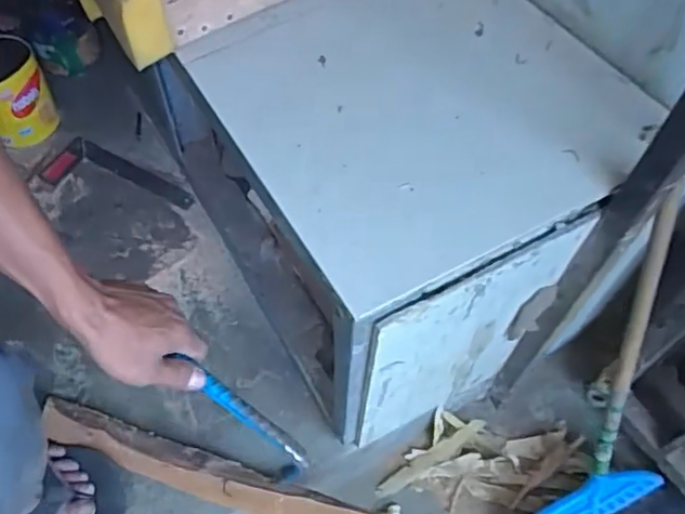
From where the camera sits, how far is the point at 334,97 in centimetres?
69.1

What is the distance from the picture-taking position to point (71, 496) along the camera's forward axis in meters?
0.793

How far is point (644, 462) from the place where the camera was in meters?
0.960

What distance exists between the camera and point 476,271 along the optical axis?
600mm

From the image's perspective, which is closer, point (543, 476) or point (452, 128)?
point (452, 128)

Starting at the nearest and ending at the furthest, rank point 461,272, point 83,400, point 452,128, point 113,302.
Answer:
point 113,302, point 461,272, point 452,128, point 83,400

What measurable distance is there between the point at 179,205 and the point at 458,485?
2.187 feet

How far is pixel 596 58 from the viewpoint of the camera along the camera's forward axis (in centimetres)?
71.9

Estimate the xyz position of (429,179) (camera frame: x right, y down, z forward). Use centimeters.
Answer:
(8.2, -7.7, 63.2)

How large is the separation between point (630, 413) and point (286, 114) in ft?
2.257

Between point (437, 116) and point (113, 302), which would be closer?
point (113, 302)

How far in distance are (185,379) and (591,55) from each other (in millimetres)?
560

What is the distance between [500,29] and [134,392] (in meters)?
0.703

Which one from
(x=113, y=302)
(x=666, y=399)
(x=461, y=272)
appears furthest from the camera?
(x=666, y=399)

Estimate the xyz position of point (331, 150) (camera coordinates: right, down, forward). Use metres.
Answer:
(-0.015, -0.110, 0.650)

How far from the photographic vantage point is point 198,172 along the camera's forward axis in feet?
3.611

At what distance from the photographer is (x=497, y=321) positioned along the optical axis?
29.17 inches

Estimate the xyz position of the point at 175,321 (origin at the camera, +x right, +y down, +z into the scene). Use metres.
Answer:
(-0.136, 0.053, 0.480)

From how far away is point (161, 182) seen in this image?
1116 millimetres

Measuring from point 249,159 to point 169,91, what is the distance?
18.81 inches

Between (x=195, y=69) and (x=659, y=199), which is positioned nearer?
(x=659, y=199)

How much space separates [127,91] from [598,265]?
933 millimetres

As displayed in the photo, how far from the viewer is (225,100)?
685 mm
